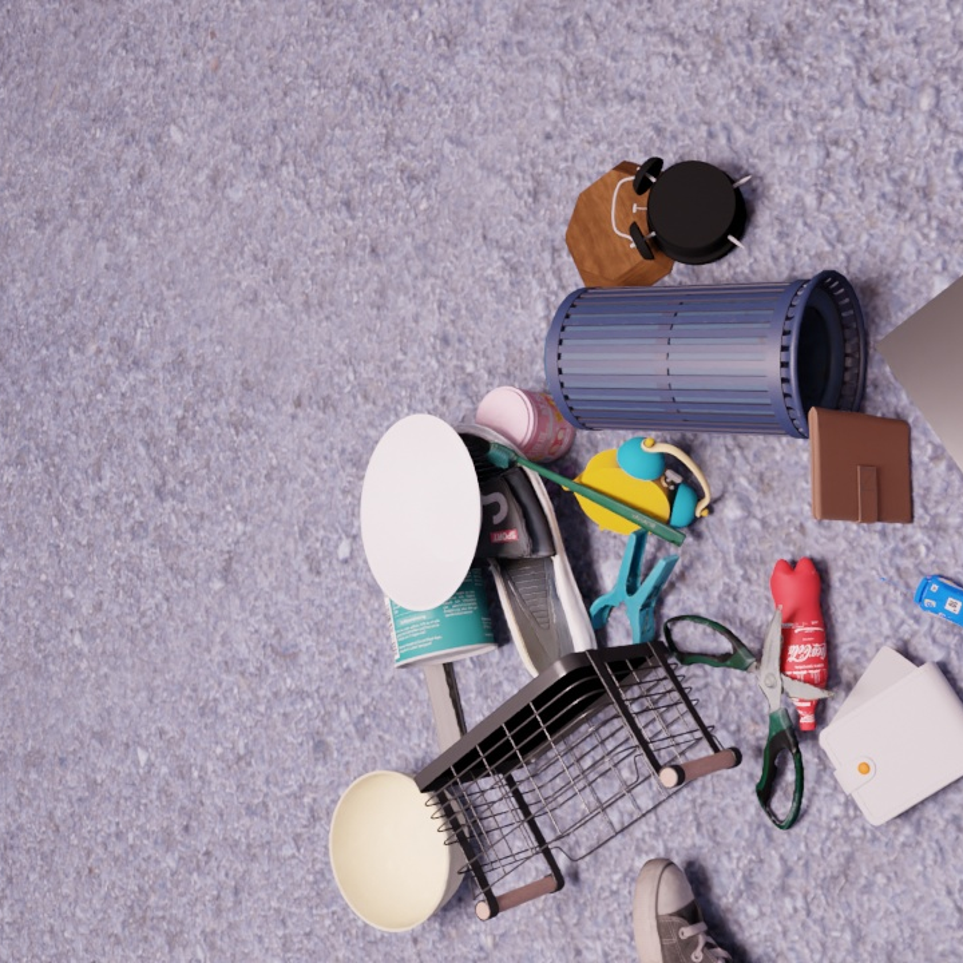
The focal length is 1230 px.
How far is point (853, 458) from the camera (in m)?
0.957
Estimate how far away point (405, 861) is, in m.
1.160
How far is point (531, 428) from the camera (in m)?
1.122
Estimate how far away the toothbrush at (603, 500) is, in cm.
107.2
